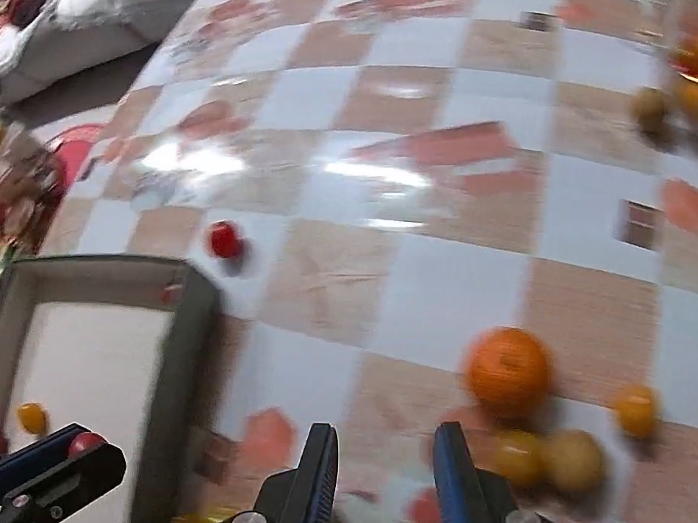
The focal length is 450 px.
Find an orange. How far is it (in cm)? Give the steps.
Position in the image: (505, 372)
Opposite edges: (507, 327), (507, 419)
Apparent size = 419 − 327 = 92 px
Real size ≈ 3.6 cm
Distance = focal length × real size ÷ apparent size = 450 × 3.6 ÷ 92 = 17.6 cm
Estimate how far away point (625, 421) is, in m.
0.161
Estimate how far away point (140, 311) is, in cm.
25.3
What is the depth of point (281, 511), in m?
0.084
